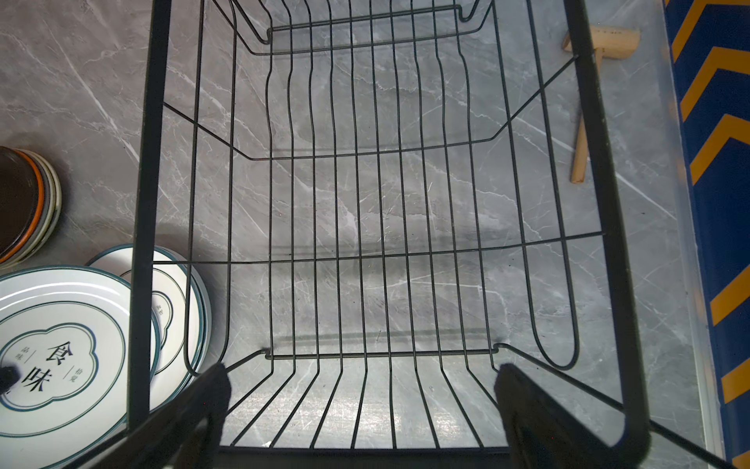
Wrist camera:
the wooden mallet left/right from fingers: 30 cm right
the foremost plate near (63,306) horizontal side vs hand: Left
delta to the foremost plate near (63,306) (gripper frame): 36 cm left / 13 cm down / 18 cm forward
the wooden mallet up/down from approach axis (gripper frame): 13 cm up
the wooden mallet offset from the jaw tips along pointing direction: 30 cm
